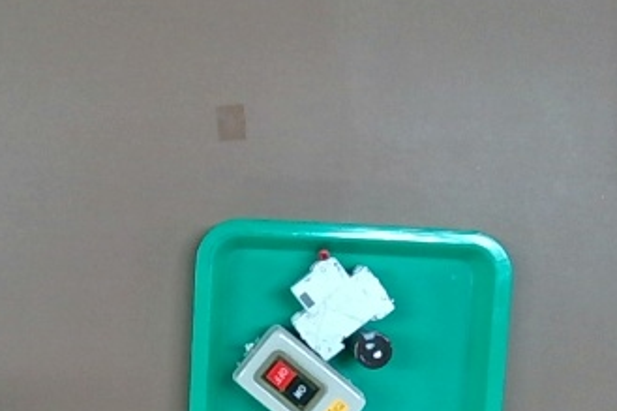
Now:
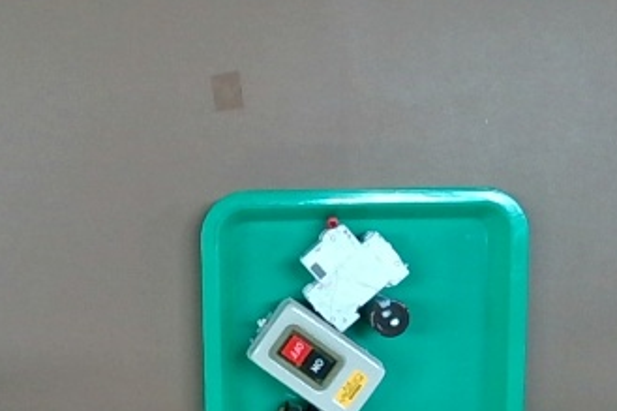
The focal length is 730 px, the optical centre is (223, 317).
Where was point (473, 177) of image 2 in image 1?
[462, 220]
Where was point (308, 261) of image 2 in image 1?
[298, 290]
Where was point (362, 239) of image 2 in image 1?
[351, 272]
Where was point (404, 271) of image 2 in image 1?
[389, 306]
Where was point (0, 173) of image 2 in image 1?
[7, 185]
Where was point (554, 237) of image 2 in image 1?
[537, 283]
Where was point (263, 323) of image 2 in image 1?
[250, 347]
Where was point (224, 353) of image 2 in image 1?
[210, 374]
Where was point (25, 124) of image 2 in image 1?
[34, 141]
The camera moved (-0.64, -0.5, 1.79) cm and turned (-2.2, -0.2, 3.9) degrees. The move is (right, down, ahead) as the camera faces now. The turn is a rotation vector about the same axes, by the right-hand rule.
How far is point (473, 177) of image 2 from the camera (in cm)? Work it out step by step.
Match in image 1: (462, 220)
Lens distortion: small
Corrected for the turn = (462, 220) rotated by (2.2, 0.2, -3.9) degrees = (458, 175)
Disparity in x = 458 - 473 = -15 px
Pixels from centre = 458 - 223 = 235 px
Depth = (focal length · move right - pixels from centre · move ahead) / disparity = (730 · (-0.64) - 235 · 1.79) / (-15) = (-467.2 - 420.65) / (-15) = -887.85 / (-15) = 59.2 cm
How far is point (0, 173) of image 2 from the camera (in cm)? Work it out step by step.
Match in image 1: (7, 185)
Lens distortion: small
Corrected for the turn = (7, 185) rotated by (2.2, 0.2, -3.9) degrees = (-1, 171)
Disparity in y = 171 - 173 = -2 px, too small to triangulate
Estimated depth ≈ 59.9 cm
